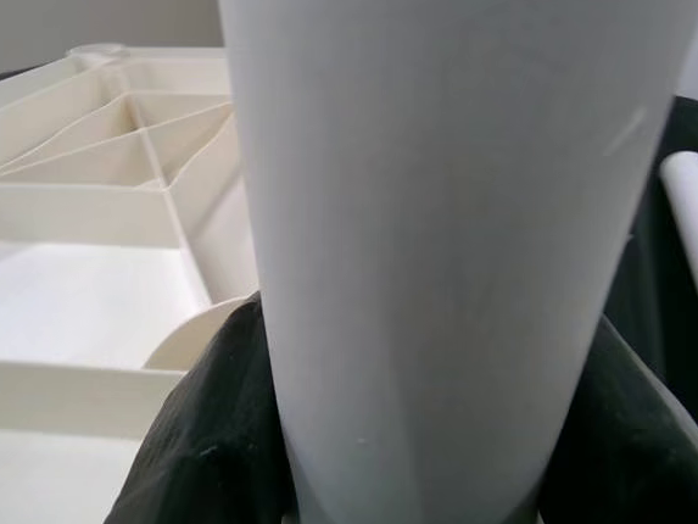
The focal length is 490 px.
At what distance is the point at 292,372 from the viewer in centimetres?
5.7

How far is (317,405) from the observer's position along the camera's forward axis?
0.06 meters

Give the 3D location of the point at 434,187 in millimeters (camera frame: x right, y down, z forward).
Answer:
(8, -7, 48)

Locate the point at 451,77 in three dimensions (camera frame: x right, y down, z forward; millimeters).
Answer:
(9, -16, 43)

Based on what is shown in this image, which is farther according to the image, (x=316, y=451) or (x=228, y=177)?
(x=228, y=177)

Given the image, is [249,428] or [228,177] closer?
[249,428]

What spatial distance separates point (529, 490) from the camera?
0.199 ft

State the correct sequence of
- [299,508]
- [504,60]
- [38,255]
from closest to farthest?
1. [504,60]
2. [299,508]
3. [38,255]

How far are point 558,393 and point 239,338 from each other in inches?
1.59

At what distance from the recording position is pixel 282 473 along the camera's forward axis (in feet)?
0.20

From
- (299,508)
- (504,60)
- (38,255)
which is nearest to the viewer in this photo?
(504,60)

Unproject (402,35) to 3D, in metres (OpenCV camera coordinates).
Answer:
(0.005, -0.020, 0.042)

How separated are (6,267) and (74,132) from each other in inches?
4.47

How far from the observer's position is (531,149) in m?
0.04

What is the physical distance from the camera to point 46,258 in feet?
0.80

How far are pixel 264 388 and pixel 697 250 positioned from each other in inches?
9.52

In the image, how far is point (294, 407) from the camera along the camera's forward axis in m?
0.06

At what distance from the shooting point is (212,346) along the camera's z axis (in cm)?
6.8

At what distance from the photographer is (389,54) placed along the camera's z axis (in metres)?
0.04
